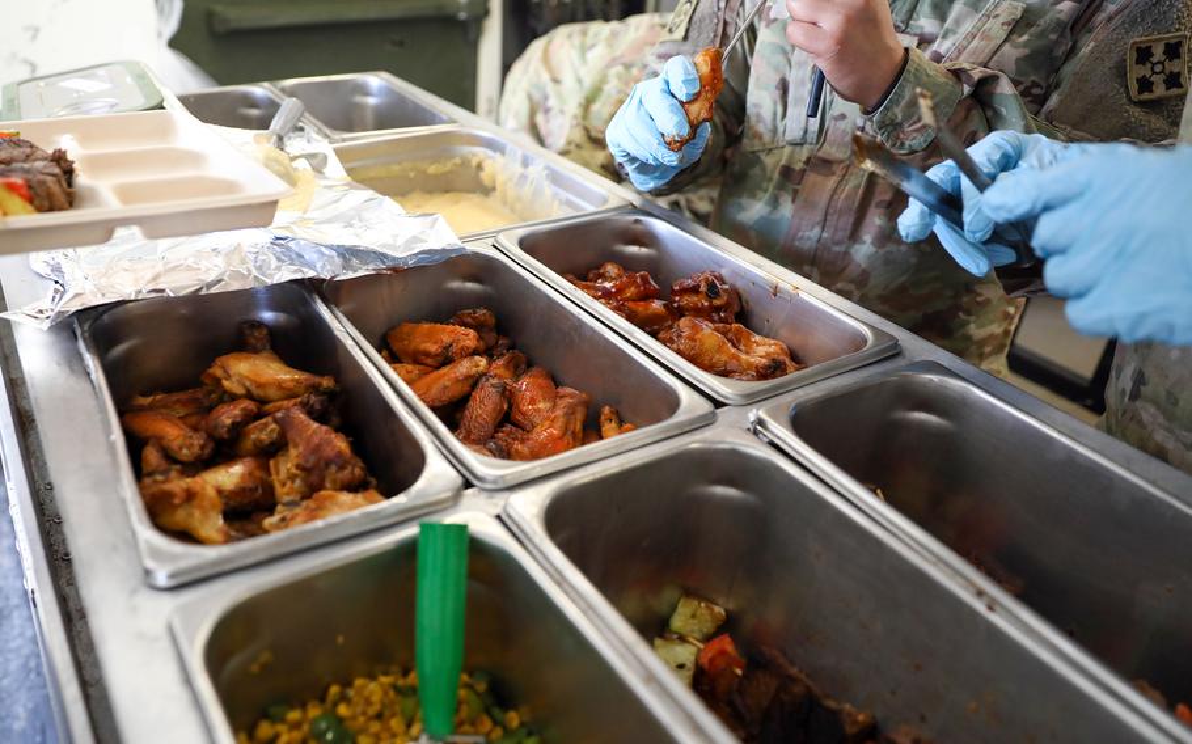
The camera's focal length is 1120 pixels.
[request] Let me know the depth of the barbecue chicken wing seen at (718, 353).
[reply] approximately 30.4 inches
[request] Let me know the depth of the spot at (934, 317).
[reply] approximately 38.8 inches
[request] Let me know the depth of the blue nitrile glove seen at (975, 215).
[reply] approximately 26.5 inches
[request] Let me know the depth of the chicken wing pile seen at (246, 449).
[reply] approximately 27.0 inches
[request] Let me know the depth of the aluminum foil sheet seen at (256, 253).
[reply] approximately 30.1 inches
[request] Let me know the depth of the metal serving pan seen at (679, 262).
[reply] approximately 36.0 inches
